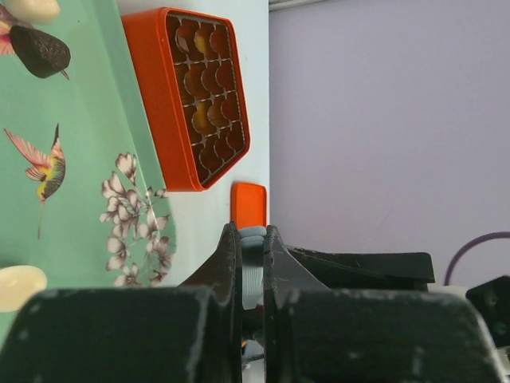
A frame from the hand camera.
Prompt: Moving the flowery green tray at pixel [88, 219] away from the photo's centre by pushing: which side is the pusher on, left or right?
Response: Right.

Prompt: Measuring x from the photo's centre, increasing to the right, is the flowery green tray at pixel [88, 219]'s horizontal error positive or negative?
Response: Negative.

